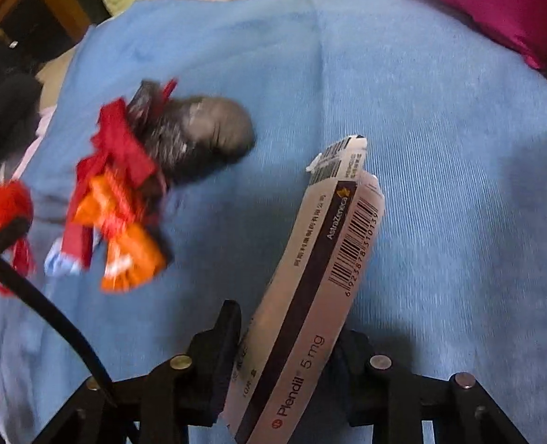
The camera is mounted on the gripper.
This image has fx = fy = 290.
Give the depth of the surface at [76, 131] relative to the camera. 336 millimeters.
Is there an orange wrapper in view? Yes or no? Yes.
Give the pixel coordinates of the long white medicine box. [309, 300]
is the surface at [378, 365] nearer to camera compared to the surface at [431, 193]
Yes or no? Yes.
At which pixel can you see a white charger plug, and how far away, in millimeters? White charger plug not found.
